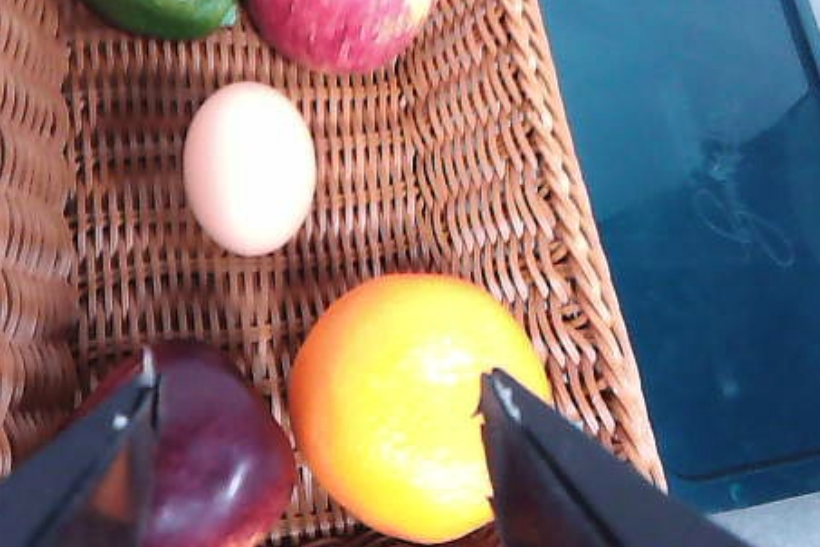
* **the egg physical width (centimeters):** 4
